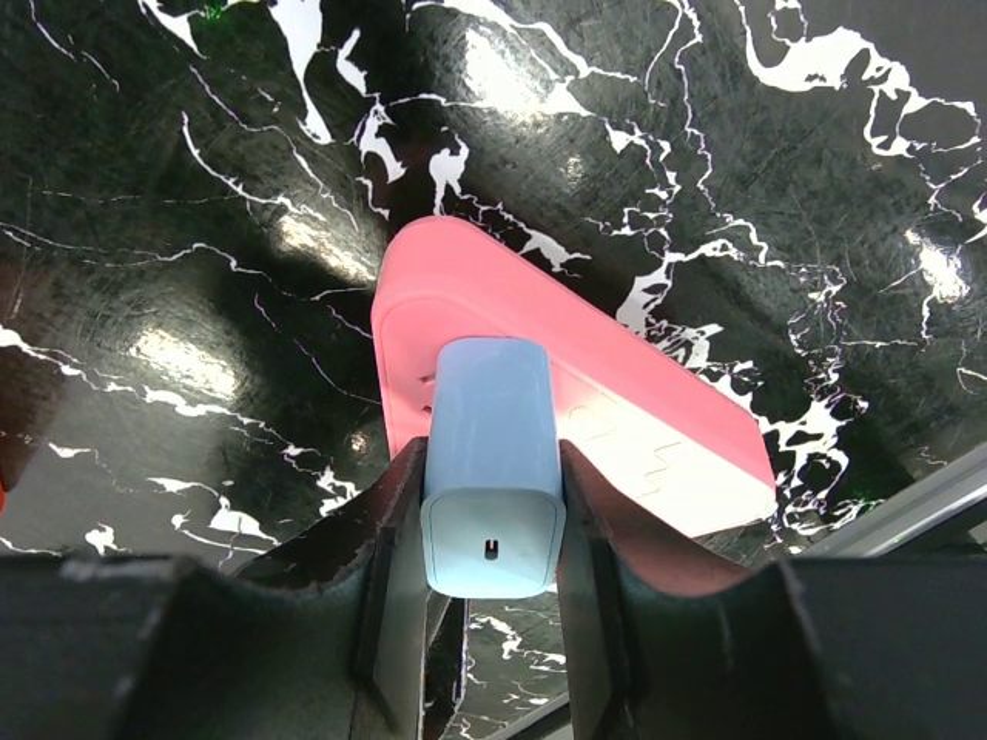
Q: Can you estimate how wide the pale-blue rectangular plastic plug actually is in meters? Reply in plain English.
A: Around 0.026 metres across.
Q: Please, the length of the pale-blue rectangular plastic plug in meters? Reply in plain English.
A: 0.058 metres or so.
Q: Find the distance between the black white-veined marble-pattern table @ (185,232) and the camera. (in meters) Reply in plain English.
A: Roughly 0.159 metres.
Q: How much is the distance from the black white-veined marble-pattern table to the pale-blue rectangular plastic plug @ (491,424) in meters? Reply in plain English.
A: Estimated: 0.102 metres.
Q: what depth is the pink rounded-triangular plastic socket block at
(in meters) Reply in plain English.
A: I'd estimate 0.155 metres.
